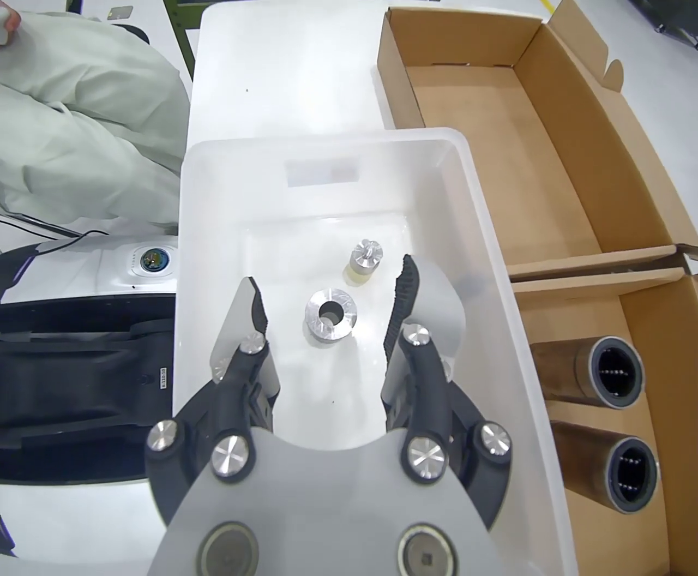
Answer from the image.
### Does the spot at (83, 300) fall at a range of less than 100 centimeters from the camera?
yes

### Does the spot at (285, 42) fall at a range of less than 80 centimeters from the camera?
yes

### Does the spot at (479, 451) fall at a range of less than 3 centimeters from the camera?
no

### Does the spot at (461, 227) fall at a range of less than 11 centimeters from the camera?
no

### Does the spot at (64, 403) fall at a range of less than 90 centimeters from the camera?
yes

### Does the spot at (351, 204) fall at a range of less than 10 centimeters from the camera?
no

